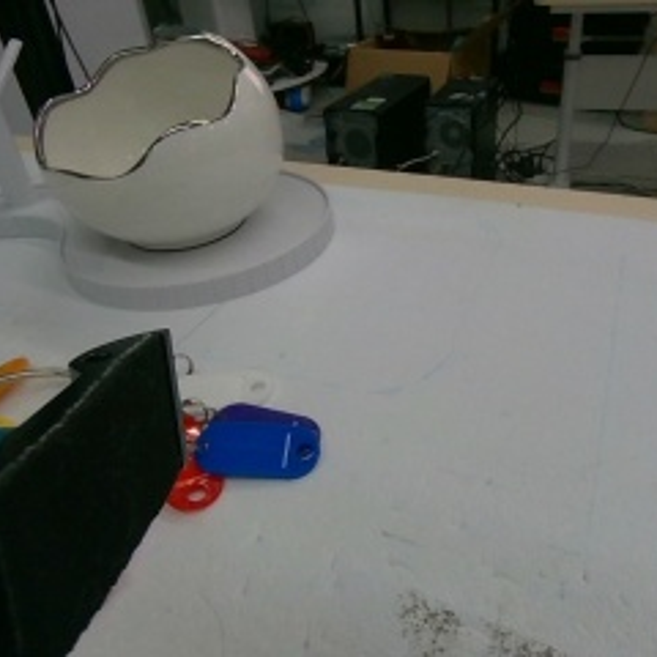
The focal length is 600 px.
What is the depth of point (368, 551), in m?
0.20
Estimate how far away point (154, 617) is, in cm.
18.2
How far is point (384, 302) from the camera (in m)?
0.31
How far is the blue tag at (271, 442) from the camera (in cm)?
22.5
